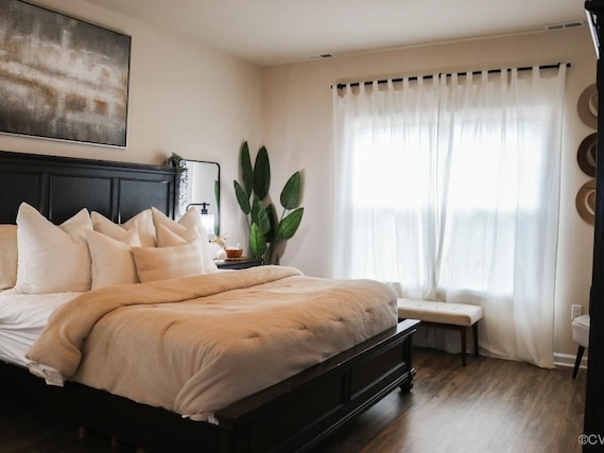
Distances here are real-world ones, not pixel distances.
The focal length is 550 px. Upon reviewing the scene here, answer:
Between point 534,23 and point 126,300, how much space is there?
376 centimetres

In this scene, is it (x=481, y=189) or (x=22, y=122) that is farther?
(x=481, y=189)

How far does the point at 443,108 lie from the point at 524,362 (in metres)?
2.31

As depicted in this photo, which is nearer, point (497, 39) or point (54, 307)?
point (54, 307)

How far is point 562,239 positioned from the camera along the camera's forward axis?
14.9 feet

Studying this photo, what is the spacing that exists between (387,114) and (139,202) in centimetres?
242

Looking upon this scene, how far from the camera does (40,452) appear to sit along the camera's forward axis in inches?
109

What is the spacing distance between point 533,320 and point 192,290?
2.95m

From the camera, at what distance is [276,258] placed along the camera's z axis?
19.7 ft

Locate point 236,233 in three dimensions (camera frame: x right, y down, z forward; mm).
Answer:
(-689, 78, 5774)

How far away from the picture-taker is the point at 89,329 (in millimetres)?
2608

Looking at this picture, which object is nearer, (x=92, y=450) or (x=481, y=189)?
(x=92, y=450)

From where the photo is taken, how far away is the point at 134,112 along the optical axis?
4.57m

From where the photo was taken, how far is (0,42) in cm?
358

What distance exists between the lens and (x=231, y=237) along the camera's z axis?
18.8 ft

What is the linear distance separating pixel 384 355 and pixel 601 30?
2431 millimetres

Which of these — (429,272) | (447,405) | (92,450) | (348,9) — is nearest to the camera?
(92,450)

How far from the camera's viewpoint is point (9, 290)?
10.9 ft

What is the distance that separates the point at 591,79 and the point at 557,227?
122 cm

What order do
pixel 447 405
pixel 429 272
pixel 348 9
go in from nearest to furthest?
pixel 447 405 → pixel 348 9 → pixel 429 272

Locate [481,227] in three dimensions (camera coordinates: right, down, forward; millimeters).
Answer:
(1561, 9, 4782)

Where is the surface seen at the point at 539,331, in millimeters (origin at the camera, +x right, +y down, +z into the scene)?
(1971, 871, 4553)

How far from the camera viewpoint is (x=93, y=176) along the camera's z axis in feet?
13.5
